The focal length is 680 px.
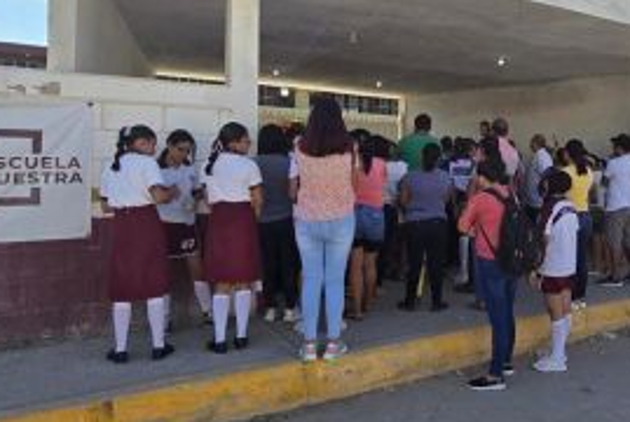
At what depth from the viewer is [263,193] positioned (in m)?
6.10

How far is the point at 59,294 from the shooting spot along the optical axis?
5853 mm

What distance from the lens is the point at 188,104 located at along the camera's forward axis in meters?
6.19

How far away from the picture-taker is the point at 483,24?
8.28 metres

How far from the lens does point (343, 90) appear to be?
15667 millimetres

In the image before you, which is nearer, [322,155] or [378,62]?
[322,155]

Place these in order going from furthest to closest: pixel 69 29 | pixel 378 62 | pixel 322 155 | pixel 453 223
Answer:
pixel 378 62
pixel 453 223
pixel 69 29
pixel 322 155

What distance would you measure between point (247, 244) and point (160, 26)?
17.8 feet

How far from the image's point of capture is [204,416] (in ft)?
15.4

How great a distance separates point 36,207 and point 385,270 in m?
4.14

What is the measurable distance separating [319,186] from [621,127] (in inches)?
345

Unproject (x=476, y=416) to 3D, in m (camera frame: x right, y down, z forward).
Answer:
(1.11, 1.40, 4.63)

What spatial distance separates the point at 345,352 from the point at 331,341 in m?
0.16

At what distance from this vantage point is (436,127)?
16.3 m

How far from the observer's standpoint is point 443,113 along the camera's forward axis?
16.0 m

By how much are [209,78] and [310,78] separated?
7.17 feet

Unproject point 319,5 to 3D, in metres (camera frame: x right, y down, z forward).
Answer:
(0.07, -2.37, 7.87)

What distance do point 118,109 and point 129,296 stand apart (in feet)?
5.41

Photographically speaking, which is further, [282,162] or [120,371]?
[282,162]

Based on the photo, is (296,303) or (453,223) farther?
(453,223)

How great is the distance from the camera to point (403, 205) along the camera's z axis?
22.0 ft

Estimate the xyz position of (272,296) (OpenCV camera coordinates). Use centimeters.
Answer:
(-35, 79, 662)

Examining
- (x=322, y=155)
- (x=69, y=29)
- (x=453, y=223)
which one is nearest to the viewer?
(x=322, y=155)
